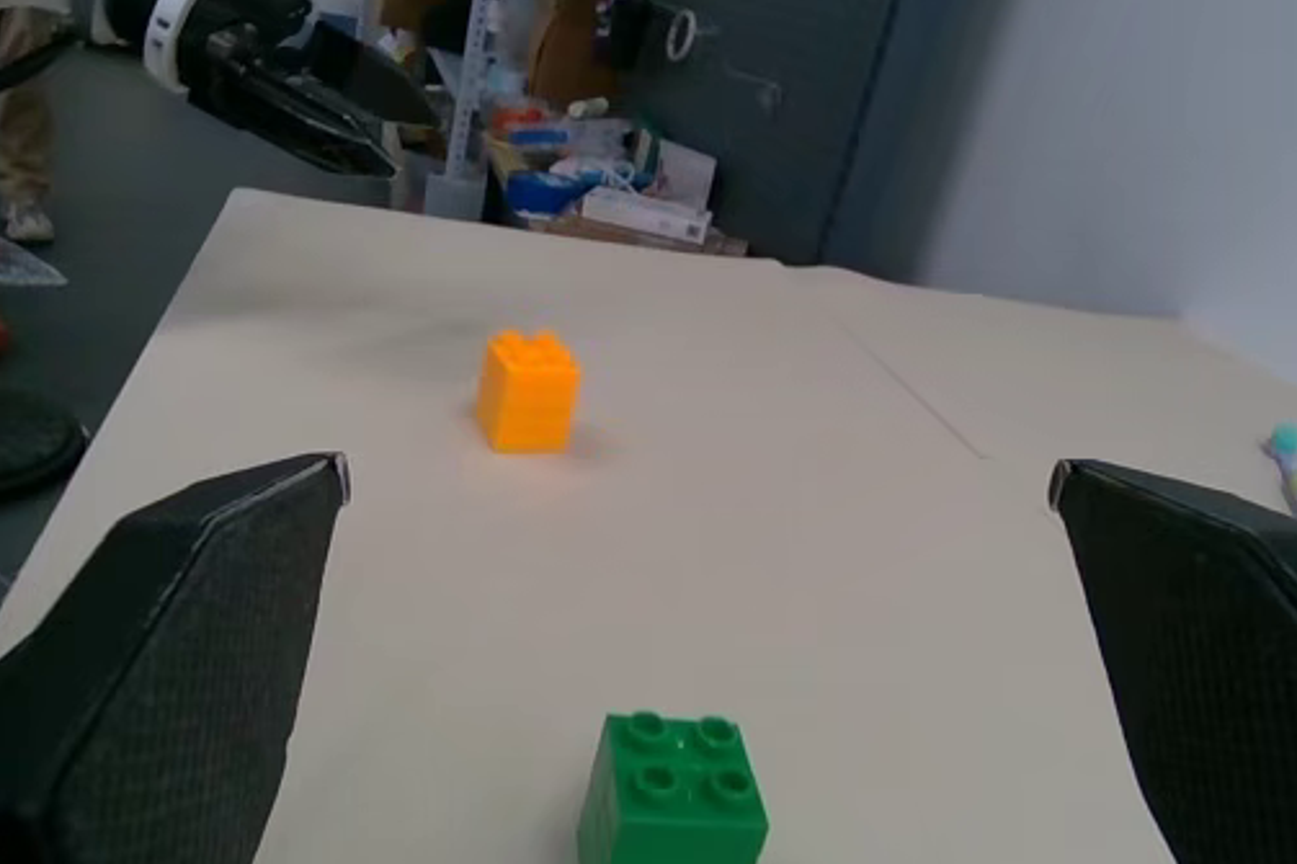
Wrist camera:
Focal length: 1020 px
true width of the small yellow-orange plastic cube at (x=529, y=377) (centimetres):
4.0
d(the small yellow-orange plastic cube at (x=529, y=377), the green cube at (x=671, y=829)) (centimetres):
22.3
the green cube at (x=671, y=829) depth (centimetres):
20.1
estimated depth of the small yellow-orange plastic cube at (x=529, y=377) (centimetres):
39.6
